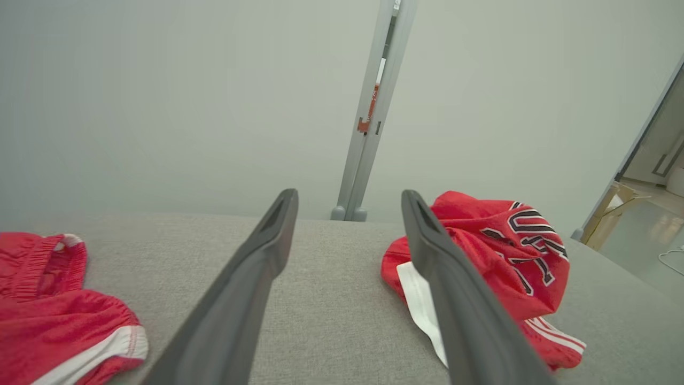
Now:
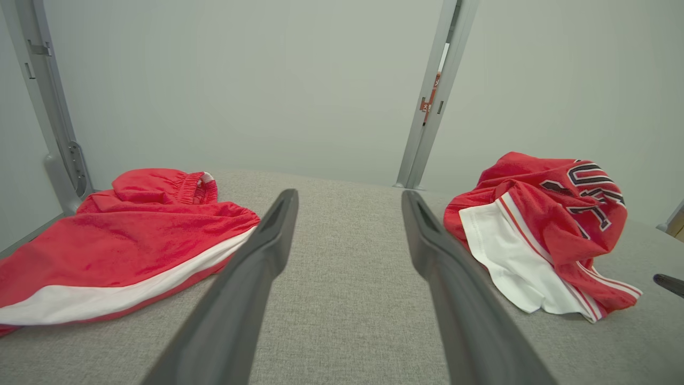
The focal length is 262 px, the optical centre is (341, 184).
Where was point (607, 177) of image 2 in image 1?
[548, 226]
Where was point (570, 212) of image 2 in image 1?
[513, 263]
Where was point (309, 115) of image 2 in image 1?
[234, 134]
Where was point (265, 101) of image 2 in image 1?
[179, 118]
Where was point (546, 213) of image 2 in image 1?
[488, 266]
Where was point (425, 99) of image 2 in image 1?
[363, 119]
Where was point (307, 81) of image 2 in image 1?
[230, 96]
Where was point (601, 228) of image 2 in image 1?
[545, 282]
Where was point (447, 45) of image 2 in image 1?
[383, 60]
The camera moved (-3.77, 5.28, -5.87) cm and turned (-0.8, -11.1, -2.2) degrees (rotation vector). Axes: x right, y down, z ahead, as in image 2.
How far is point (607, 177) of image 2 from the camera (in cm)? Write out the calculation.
Same point in image 1: (548, 226)
Lens distortion: too large to triangulate
Depth ≈ 26.4 cm
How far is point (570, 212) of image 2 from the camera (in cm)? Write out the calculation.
Same point in image 1: (513, 263)
Lens distortion: too large to triangulate
Depth ≈ 27.7 cm
